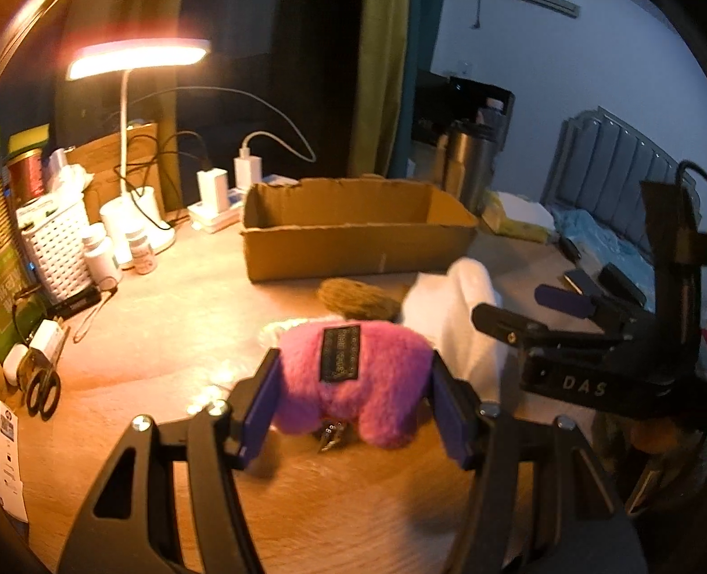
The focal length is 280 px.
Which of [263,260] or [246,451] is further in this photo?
[263,260]

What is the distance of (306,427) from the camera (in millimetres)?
103

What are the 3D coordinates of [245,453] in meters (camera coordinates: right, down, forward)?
(-0.031, 0.048, 0.064)

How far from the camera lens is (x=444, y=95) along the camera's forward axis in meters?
1.360

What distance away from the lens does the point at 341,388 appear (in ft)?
0.331

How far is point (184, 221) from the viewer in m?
0.377

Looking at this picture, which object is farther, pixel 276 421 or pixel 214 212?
pixel 214 212

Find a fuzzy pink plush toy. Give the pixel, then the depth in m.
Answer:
[353,382], 0.101 m

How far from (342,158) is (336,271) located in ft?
2.778

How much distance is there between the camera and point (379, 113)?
83.0cm

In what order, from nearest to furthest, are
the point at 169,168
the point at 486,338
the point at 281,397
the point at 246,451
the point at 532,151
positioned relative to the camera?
the point at 246,451 < the point at 281,397 < the point at 486,338 < the point at 169,168 < the point at 532,151

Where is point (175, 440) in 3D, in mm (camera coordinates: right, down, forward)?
(-54, 46, 61)

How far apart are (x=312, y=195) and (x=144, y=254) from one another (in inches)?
9.11

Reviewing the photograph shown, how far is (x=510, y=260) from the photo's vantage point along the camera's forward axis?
36.5 centimetres

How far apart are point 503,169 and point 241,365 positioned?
7.098 ft

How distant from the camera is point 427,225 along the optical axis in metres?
0.267

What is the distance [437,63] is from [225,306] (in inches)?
83.41

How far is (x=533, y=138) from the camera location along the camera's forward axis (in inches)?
57.45
